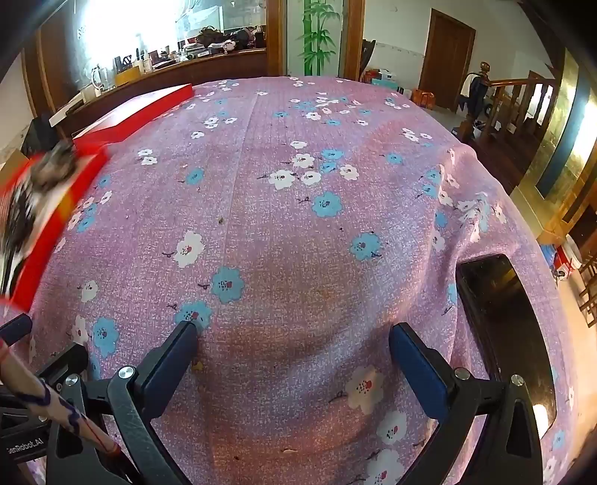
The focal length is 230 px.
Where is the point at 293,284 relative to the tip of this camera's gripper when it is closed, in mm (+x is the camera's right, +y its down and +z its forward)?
(-2, -21, 2)

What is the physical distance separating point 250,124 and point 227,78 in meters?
0.538

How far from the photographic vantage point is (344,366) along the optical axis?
0.335ft

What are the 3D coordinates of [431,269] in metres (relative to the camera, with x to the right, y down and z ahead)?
(0.093, 0.008, 0.135)

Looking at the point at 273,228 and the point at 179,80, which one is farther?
the point at 179,80

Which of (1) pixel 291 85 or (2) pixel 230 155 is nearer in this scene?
(2) pixel 230 155

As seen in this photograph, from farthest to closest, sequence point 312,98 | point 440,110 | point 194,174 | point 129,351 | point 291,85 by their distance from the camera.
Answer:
point 440,110
point 291,85
point 312,98
point 194,174
point 129,351

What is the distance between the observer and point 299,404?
92 mm

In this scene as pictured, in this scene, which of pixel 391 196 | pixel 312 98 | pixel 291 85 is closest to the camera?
pixel 391 196

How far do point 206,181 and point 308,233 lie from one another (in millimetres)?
111

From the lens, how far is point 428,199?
15.9 centimetres

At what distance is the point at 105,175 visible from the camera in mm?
218

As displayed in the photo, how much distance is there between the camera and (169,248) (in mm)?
145

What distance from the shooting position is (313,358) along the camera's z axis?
106mm

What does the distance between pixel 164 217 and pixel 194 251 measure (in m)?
0.052

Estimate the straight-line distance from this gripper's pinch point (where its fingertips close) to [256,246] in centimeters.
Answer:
5.4

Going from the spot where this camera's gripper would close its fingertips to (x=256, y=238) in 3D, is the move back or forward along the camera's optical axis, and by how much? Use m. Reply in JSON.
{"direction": "forward", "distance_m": 0.021}

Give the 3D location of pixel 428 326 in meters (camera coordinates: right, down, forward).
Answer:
(0.076, 0.039, 0.110)

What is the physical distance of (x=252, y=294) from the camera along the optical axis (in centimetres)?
12.7

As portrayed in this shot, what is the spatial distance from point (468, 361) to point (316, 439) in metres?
0.093

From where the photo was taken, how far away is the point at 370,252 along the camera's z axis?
0.473ft

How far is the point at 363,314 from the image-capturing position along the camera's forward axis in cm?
11.9

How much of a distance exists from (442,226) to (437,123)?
0.330 meters

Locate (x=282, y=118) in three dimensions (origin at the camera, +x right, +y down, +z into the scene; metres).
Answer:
(-0.017, -0.196, 0.280)

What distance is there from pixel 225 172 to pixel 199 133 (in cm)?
12.6

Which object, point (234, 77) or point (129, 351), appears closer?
point (129, 351)

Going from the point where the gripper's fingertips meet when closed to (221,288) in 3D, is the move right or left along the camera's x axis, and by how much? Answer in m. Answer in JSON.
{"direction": "left", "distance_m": 0.044}
